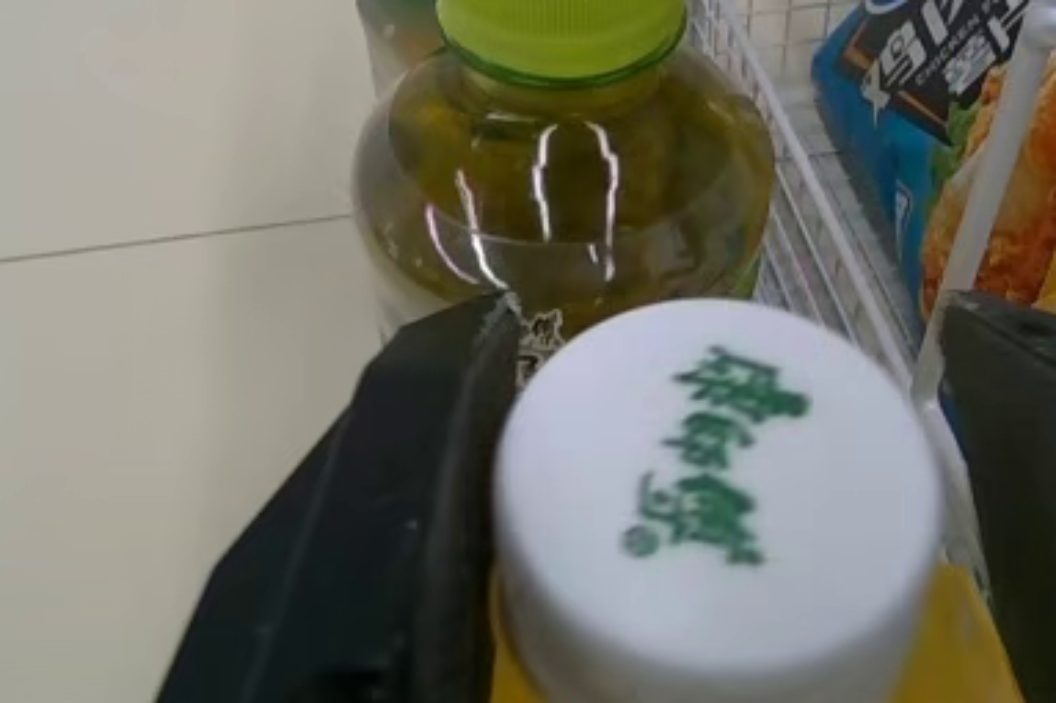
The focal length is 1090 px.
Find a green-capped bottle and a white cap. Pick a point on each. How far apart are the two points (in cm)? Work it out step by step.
Green-capped bottle: at (566, 161), depth ≈ 13.7 cm
White cap: at (721, 486), depth ≈ 7.1 cm
Gap across the image ≈ 2.9 cm
Depth gap = 13.7 - 7.1 = 6.6 cm
Distance = sqrt(gap across the image^2 + depth gap^2) = sqrt(2.9^2 + 6.6^2) = 7.2 cm
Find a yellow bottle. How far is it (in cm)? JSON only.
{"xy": [751, 693], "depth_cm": 6.6}
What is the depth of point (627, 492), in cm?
7.0
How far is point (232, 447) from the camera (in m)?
0.254
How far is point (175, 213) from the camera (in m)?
0.310
